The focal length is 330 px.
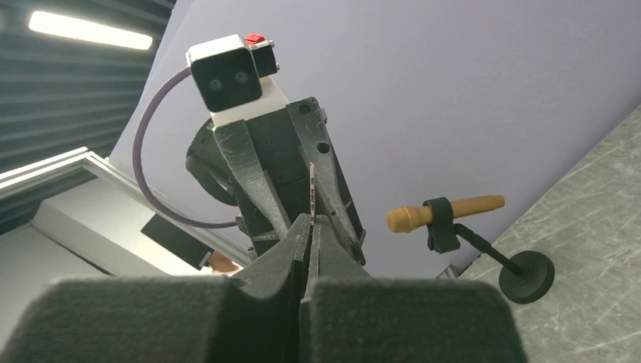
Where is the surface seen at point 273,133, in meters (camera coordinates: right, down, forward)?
(-0.036, -0.032, 0.226)

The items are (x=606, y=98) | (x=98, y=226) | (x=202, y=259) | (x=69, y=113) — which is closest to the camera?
(x=606, y=98)

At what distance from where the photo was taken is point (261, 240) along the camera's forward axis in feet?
0.700

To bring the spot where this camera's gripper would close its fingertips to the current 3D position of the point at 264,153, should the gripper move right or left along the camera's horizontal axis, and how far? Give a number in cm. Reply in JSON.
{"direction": "left", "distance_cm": 3.7}

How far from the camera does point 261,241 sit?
0.213m

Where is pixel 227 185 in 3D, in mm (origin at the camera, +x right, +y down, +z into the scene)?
(-91, 5, 300)

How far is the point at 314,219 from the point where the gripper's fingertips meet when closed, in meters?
0.014

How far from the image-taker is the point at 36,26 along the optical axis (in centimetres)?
185.0

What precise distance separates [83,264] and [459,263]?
3.317 metres

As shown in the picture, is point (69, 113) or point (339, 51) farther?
point (69, 113)

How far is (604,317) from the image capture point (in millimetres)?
487

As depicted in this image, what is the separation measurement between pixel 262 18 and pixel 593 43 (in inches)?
27.13

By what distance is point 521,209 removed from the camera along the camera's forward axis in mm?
786

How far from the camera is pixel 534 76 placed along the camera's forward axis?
0.693 m

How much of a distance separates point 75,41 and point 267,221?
9.546 ft

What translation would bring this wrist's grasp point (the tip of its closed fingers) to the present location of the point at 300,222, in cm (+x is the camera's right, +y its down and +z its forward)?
(-0.5, -0.2, -1.9)

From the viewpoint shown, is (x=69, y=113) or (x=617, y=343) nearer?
(x=617, y=343)

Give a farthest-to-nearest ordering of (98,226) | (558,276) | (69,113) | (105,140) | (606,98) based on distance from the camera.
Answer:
(105,140), (98,226), (69,113), (606,98), (558,276)

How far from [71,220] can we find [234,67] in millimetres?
3496

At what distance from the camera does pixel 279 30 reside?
0.706m

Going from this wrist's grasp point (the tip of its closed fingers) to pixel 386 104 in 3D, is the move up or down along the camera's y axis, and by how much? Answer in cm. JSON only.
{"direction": "up", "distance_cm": 18.8}

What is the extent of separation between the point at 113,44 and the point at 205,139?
276.3 centimetres

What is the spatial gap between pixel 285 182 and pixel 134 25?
10.215 feet

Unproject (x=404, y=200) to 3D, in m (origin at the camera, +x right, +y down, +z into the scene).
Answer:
(0.191, 0.051, 0.809)

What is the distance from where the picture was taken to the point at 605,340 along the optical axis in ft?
1.535

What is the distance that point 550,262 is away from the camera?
61.3 centimetres

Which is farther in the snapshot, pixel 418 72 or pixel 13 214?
pixel 13 214
